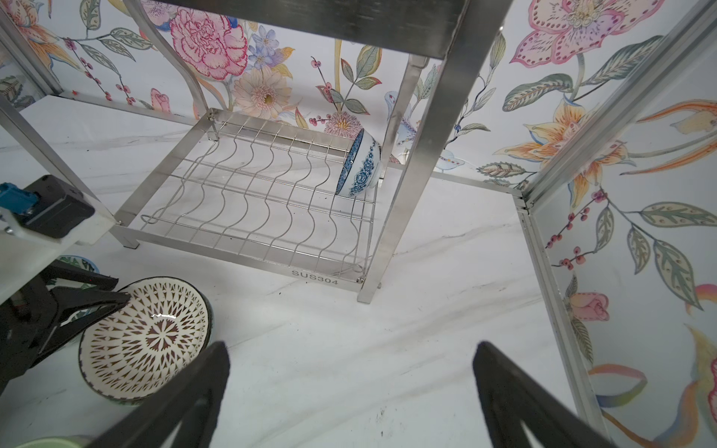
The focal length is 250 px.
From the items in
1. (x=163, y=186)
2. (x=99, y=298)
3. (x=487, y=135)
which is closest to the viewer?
(x=99, y=298)

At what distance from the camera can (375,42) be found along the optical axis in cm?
13.3

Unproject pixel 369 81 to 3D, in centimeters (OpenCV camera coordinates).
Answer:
(4.2, -24.8, 50.8)

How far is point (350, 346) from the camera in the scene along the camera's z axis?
353 mm

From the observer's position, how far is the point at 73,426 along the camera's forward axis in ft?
0.905

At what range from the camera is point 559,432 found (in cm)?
5.8

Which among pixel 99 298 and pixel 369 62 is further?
pixel 369 62

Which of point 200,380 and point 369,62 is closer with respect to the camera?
point 200,380

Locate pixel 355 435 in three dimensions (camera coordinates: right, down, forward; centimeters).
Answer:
(0.8, 25.0, 29.9)

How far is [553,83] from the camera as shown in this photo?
439 millimetres

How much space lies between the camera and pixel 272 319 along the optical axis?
1.190 feet

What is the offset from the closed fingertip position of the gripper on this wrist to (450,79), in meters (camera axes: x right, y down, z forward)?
(0.059, -0.121, 0.047)

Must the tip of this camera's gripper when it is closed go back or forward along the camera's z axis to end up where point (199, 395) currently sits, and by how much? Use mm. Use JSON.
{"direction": "back", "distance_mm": 17}

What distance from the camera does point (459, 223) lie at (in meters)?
0.504

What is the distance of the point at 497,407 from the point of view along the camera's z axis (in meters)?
0.081

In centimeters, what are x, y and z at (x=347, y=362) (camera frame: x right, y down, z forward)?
(-0.3, 19.2, 34.1)

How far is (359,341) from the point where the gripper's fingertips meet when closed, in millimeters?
291

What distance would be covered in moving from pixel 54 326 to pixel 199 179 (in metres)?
0.327

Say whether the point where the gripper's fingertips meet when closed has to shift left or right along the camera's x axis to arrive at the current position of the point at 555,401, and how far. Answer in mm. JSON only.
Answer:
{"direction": "right", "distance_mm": 54}

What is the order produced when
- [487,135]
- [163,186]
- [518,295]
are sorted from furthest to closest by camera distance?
[487,135], [163,186], [518,295]

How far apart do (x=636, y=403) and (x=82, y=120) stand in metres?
1.096

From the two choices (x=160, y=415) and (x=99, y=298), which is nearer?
(x=160, y=415)

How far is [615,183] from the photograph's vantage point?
0.426 metres

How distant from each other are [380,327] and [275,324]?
0.505 feet

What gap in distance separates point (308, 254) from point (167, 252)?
0.225 metres

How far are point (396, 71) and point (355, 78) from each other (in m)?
0.082

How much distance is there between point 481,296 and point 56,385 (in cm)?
58.3
